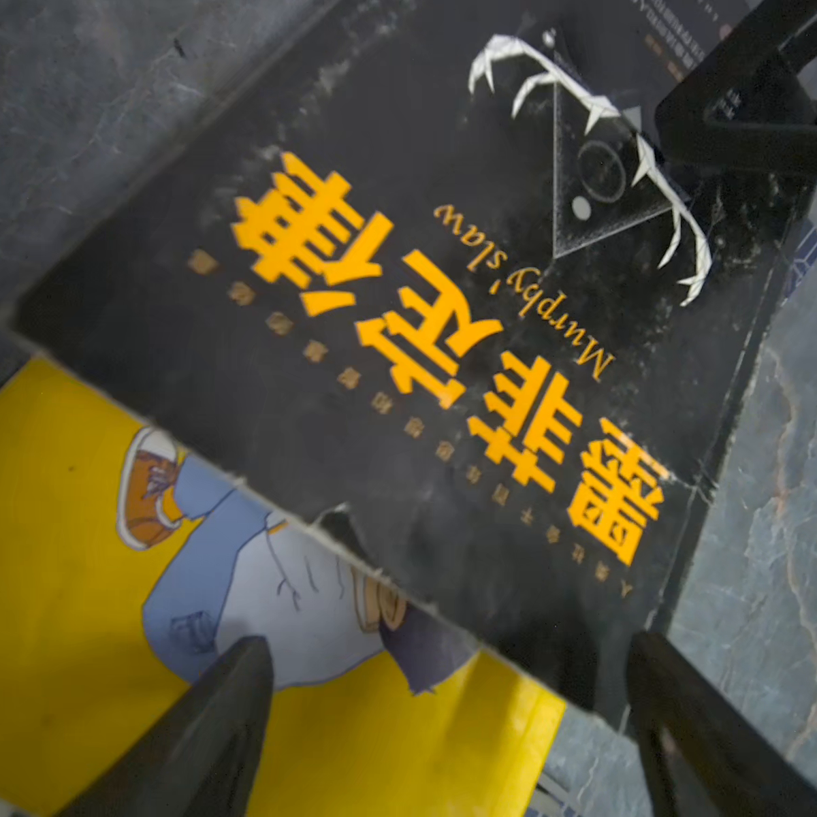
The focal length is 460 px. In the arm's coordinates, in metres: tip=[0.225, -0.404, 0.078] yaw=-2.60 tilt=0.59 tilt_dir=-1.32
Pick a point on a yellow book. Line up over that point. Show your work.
Yellow book: at (67, 568)
Where the gripper would land: (431, 654)
Offset right in the picture ≈ -0.071 m
Offset up in the picture ≈ 0.020 m
Picture right, in the arm's axes = (cos(yaw), sin(yaw)) = (cos(-2.60), sin(-2.60)) = (-0.857, -0.516)
Picture up, in the arm's axes = (-sin(yaw), cos(yaw)) = (0.516, -0.857)
Move = offset right · picture right + offset up · picture up = -0.071 · (-0.857, -0.516) + 0.020 · (0.516, -0.857) = (0.071, 0.019) m
Goal = tip + move = (0.225, -0.404) + (0.071, 0.019) = (0.296, -0.385) m
Length of the move = √(0.071² + 0.019²) = 0.073 m
Lined up to begin with (within 0.02 m)? 0.073 ≥ 0.02, so no
